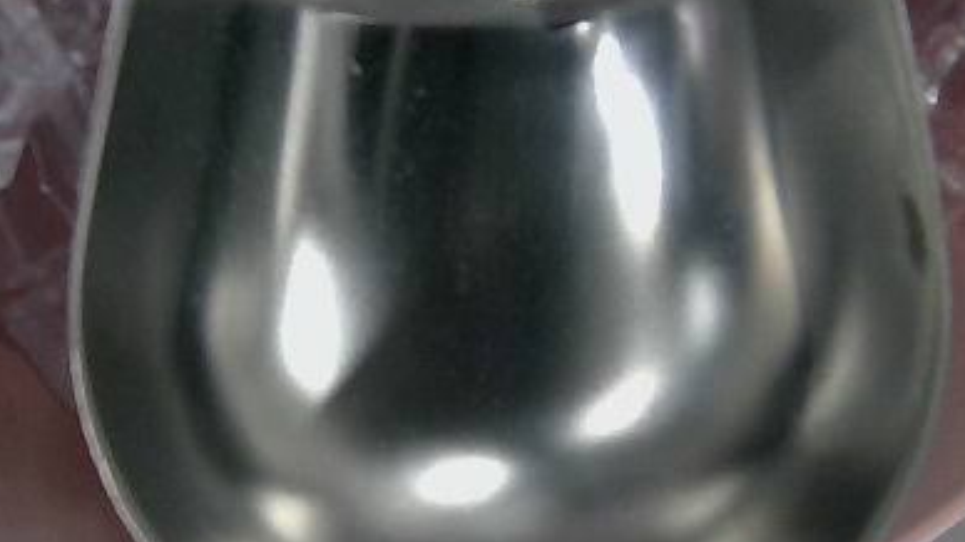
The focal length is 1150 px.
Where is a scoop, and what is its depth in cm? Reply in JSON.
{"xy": [508, 316], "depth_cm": 14.4}
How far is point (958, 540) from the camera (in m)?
0.291
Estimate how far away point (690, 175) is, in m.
0.146
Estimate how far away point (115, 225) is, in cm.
13.8
